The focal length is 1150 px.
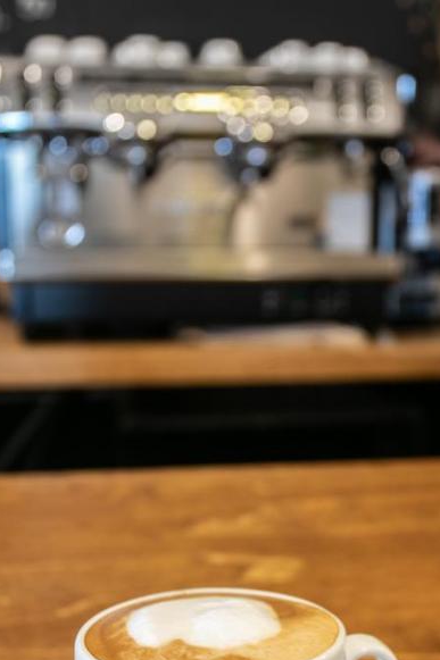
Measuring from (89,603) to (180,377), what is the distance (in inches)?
64.0

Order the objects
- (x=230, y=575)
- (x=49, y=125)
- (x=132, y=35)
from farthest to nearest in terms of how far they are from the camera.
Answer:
(x=132, y=35)
(x=49, y=125)
(x=230, y=575)

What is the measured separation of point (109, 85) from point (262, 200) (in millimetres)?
423

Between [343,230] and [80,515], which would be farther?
[343,230]

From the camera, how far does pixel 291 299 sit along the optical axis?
2.60 m

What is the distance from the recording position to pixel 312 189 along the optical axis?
2.65 meters

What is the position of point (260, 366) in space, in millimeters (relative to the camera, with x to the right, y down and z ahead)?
(87, 78, 2459)

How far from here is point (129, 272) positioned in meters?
2.55

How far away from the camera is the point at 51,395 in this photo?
2.77 meters

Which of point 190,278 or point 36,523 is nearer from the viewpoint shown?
point 36,523

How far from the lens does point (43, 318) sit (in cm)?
255

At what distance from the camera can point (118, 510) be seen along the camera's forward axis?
111cm

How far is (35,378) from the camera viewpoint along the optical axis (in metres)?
2.44

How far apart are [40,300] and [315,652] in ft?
7.02

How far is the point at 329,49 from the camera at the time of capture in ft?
9.84

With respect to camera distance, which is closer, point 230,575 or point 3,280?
point 230,575

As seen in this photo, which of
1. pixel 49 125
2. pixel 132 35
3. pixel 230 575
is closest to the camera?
pixel 230 575

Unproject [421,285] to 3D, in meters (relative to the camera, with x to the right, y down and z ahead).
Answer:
(0.49, -0.11, 2.80)

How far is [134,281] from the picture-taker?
2555 mm

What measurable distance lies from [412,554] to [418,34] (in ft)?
7.84

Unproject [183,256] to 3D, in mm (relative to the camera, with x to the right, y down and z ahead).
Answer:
(-79, -160, 2591)

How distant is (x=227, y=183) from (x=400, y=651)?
1.97 m

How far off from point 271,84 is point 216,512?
5.98ft
